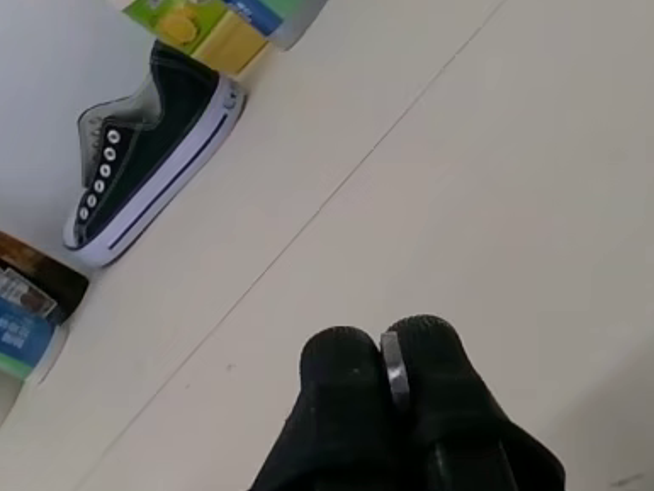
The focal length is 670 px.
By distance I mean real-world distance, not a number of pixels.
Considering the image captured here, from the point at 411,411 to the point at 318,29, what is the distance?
44.0cm

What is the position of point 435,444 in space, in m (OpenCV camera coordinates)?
(0.011, 0.020, 0.066)

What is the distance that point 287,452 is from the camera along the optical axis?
6.7cm

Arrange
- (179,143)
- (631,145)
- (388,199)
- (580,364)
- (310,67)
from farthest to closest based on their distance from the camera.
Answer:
(179,143), (310,67), (388,199), (631,145), (580,364)

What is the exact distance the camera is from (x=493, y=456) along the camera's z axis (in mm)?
64

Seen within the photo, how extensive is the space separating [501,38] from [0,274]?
0.530 m

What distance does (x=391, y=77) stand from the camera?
0.332m

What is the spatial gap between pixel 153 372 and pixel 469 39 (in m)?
0.239

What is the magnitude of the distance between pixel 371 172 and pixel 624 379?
16.9 centimetres

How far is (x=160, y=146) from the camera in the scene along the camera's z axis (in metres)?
0.541

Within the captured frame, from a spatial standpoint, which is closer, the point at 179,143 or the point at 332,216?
the point at 332,216

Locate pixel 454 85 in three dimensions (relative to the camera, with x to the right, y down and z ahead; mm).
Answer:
(51, -63, 275)

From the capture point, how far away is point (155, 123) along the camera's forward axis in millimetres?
539

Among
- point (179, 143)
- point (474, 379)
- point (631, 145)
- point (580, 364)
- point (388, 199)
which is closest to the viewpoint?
point (474, 379)

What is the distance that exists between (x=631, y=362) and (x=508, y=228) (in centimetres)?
6.5

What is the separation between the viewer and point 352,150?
32.2cm

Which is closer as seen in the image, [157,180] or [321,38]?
[321,38]

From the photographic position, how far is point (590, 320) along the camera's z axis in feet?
0.511

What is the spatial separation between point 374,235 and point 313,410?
19.1cm

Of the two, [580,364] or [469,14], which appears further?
[469,14]

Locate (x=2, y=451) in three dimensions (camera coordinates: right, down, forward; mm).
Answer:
(-297, 188, 592)

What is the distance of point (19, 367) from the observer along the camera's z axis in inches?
23.62

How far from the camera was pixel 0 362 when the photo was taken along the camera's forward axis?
59.4cm
